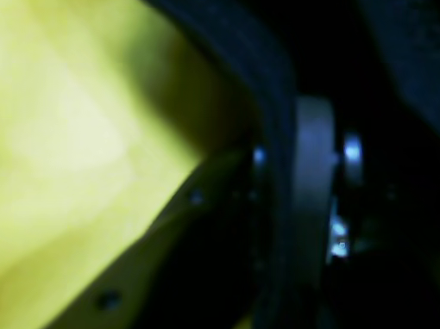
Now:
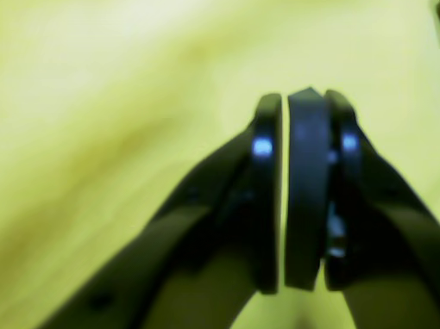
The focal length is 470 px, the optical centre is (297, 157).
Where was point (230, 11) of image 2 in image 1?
out of view
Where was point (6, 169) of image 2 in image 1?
out of view
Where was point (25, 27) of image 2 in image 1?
out of view
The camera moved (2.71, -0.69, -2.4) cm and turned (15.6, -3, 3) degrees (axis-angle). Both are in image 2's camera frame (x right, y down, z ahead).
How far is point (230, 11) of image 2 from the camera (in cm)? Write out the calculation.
Match in image 1: out of view, so can't triangulate
Depth ≈ 17.2 cm
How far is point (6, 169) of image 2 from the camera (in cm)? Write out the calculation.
Match in image 1: out of view, so can't triangulate
Depth ≈ 12.4 cm
